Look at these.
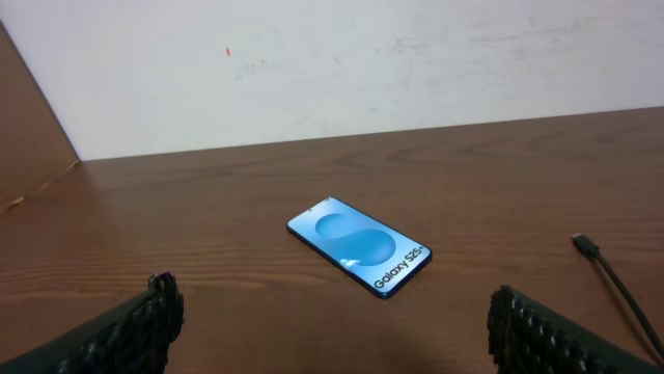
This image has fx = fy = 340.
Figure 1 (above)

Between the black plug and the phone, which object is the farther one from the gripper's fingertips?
black plug
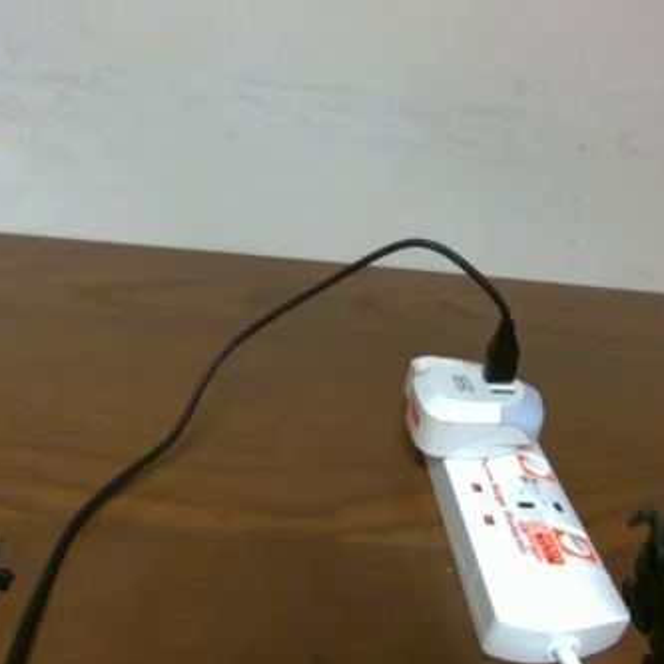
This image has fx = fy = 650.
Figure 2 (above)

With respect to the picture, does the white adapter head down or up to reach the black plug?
up
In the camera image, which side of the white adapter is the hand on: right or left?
left
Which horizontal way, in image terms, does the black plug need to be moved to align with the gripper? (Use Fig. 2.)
left
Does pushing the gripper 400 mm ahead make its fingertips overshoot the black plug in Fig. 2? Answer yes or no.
Yes.
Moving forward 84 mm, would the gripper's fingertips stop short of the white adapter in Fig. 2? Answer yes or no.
Yes.
